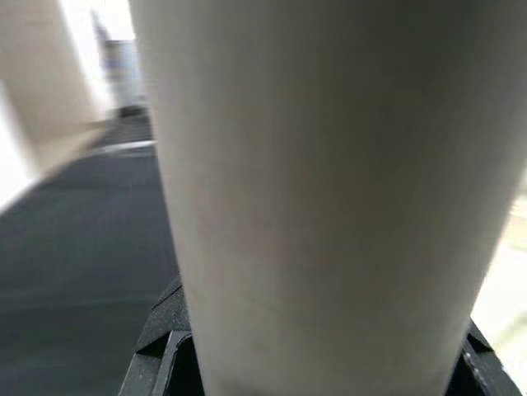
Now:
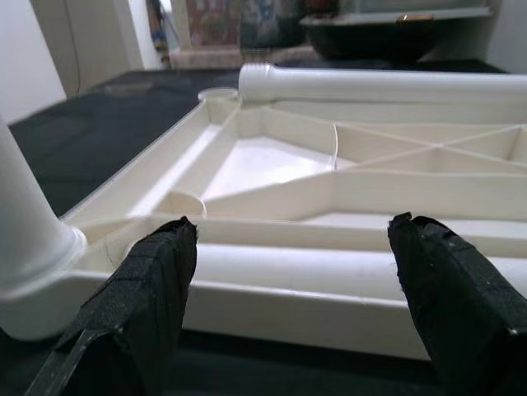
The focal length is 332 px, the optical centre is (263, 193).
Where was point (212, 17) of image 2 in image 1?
hidden
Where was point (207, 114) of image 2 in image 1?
hidden
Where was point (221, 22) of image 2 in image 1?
hidden
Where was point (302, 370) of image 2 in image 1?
out of view
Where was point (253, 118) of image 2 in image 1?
hidden
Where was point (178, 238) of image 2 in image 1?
on the gripper
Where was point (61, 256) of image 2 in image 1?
out of view
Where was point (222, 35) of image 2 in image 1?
hidden
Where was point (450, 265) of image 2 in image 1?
on the gripper
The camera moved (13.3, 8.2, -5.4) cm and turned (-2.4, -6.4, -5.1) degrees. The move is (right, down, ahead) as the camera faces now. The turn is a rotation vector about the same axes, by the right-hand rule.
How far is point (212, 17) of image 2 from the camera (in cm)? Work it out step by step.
Same point in image 1: hidden, so can't triangulate
Estimated depth ≈ 101.1 cm
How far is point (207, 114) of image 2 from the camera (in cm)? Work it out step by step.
Same point in image 1: hidden, so can't triangulate
Estimated depth ≈ 41.0 cm
